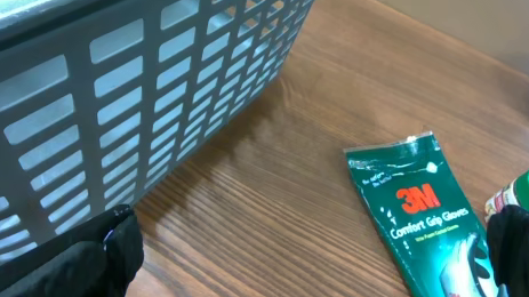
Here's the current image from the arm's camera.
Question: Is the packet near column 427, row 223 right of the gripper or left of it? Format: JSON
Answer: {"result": "right"}

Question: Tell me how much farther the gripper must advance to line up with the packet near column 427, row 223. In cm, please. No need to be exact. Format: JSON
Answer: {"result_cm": 23}

